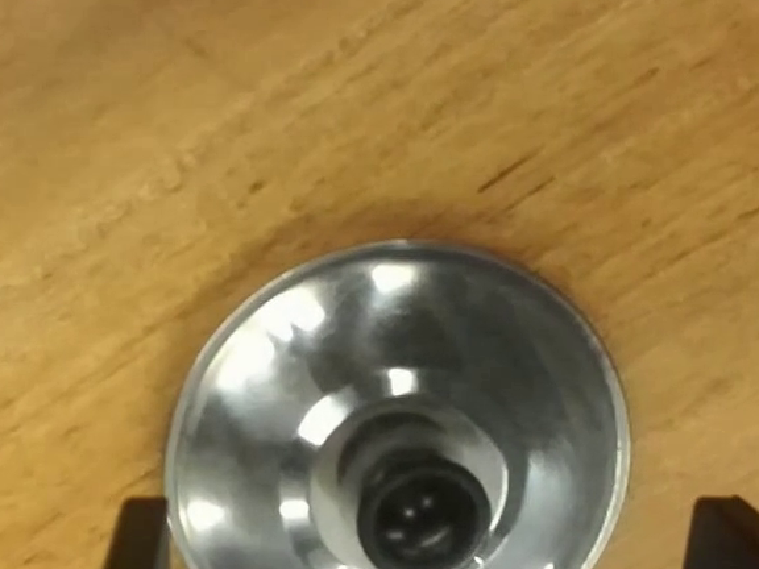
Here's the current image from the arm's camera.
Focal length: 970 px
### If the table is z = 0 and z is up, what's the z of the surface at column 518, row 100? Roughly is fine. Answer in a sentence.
The surface at column 518, row 100 is 0 inches above the table.

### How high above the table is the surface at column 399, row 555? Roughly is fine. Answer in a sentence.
Relative to the table, the height of the surface at column 399, row 555 is 1 inch.

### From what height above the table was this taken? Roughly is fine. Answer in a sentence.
The lens's height over the table is 8 inches.

